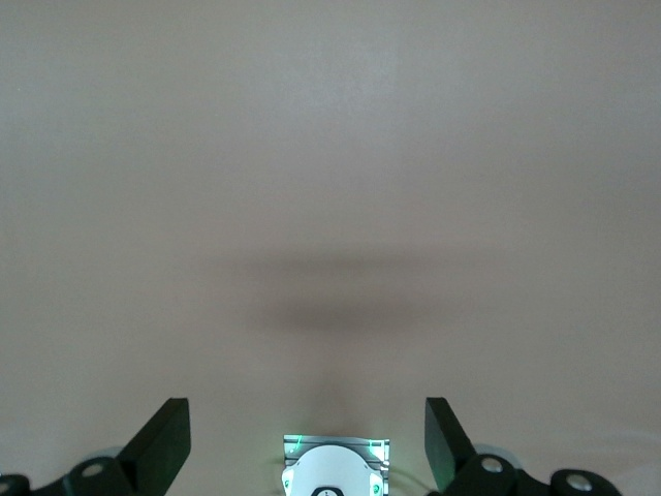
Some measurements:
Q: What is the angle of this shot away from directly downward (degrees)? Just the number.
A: 15
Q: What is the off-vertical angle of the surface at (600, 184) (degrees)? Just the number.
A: 90
